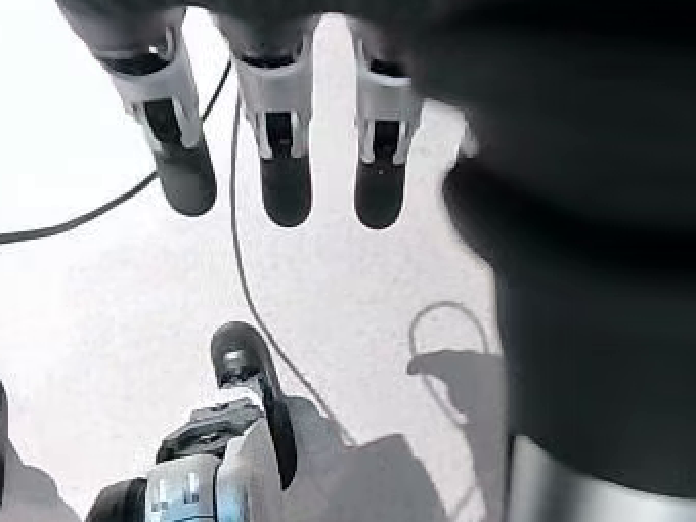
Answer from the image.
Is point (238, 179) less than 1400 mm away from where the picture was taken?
Yes.
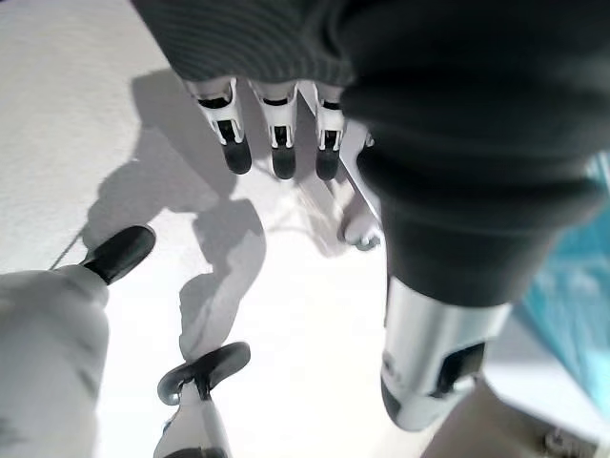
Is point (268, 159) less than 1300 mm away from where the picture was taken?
Yes.
